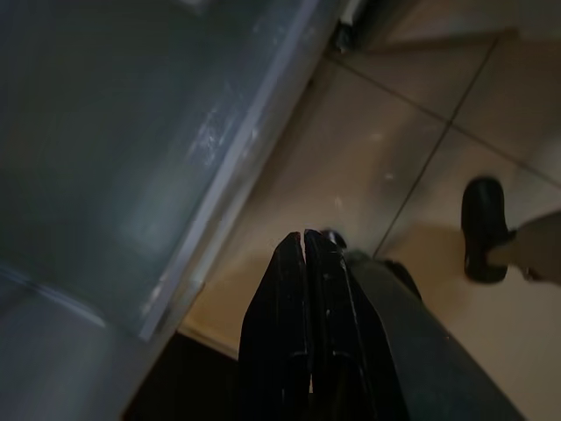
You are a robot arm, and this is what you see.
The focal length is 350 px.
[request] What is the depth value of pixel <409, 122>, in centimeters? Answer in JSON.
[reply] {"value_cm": 65.9}
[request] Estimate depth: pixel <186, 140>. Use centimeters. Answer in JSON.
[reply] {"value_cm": 57.9}
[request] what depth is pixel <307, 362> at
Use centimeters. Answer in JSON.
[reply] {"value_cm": 6.5}
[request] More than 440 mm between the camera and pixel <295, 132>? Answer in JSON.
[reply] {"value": true}
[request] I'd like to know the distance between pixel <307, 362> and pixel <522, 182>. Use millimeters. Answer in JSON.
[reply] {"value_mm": 768}
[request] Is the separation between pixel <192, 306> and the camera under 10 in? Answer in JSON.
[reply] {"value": false}
